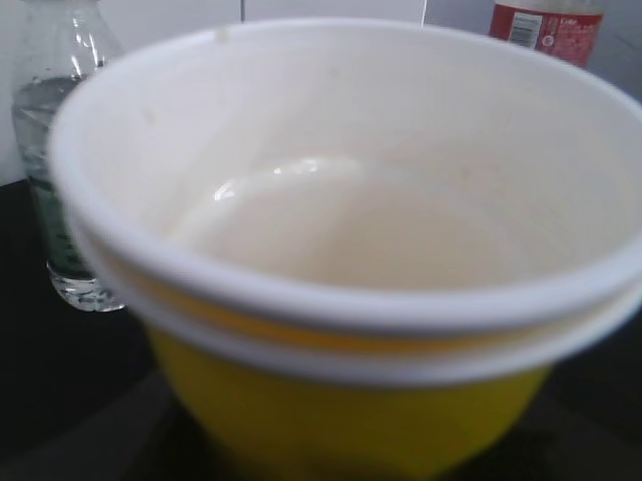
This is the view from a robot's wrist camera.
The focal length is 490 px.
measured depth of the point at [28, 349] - 0.24 m.
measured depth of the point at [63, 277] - 0.26 m.
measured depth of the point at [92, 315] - 0.26 m.
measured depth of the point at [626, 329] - 0.28 m.
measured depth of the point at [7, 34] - 0.35 m.
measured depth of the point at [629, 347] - 0.26 m.
